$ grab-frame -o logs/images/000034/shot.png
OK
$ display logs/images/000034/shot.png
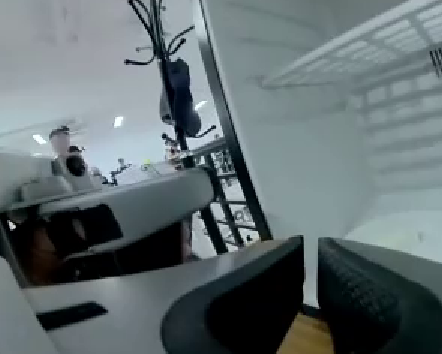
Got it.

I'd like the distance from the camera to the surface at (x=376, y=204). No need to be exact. Roughly 31 centimetres
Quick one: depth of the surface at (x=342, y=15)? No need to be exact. Roughly 25 centimetres
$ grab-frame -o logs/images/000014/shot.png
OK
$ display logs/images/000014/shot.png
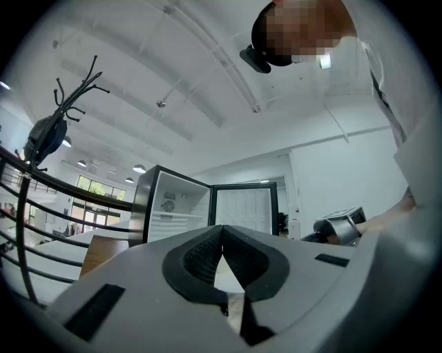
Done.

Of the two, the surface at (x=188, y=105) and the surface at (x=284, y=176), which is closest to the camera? The surface at (x=188, y=105)
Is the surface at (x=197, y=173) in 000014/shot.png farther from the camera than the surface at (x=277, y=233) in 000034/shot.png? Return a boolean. True
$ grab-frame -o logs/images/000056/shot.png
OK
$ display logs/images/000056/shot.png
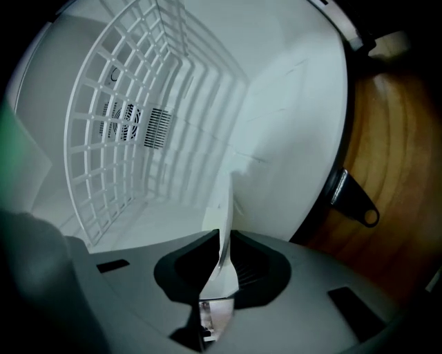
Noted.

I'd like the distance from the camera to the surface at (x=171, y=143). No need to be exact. Roughly 22 centimetres
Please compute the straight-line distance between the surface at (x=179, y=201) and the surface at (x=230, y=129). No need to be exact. Roughly 23 centimetres
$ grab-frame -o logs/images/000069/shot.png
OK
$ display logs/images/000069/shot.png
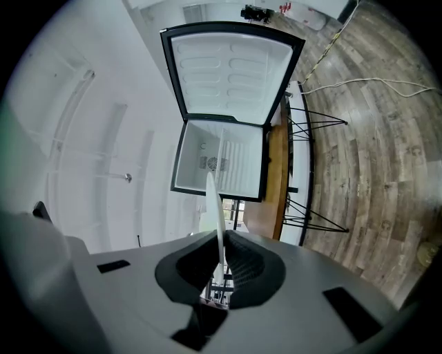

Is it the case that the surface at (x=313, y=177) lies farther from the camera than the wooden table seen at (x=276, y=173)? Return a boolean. True
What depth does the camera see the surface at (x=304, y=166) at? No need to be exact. Roughly 132 centimetres
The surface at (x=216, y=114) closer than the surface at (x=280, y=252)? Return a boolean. False
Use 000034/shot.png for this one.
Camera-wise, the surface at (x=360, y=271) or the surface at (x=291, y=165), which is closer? The surface at (x=360, y=271)
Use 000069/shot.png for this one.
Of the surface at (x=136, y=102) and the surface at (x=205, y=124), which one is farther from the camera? The surface at (x=136, y=102)
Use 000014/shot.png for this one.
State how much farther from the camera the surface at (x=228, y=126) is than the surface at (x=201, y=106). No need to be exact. Roughly 50 centimetres
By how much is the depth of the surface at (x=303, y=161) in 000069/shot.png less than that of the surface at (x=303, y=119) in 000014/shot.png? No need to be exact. 55 centimetres
